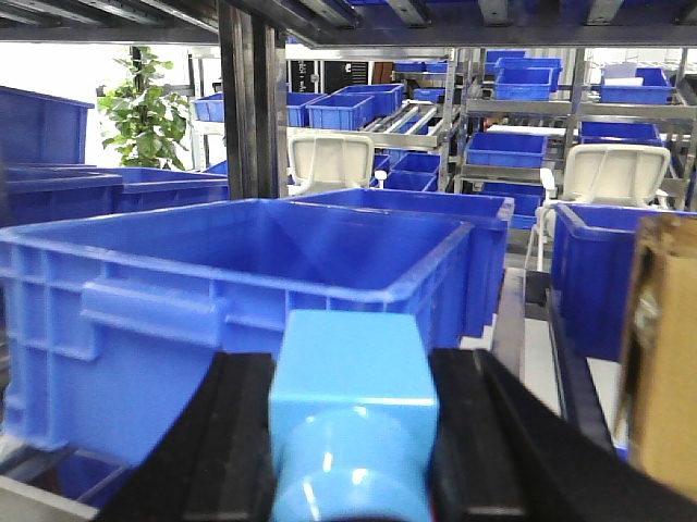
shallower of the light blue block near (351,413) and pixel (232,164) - The light blue block near (351,413)
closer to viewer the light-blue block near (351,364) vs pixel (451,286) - The light-blue block near (351,364)
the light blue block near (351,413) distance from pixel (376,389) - 0.006 m
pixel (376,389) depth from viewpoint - 0.096 m
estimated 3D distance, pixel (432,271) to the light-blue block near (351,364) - 0.317 m
